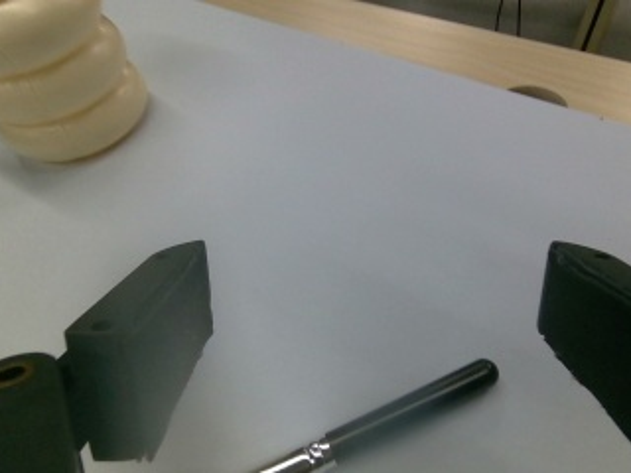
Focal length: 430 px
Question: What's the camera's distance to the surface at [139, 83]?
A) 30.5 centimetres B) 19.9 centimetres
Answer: A

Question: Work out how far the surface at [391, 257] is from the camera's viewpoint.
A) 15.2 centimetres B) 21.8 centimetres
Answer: B

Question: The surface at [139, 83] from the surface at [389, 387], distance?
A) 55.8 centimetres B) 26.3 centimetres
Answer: B

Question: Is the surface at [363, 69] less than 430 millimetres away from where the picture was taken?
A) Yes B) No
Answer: A

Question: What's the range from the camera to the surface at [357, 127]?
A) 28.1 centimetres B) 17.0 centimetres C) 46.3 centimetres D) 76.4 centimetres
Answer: A

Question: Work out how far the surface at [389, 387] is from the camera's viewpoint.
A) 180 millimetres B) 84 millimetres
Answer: A

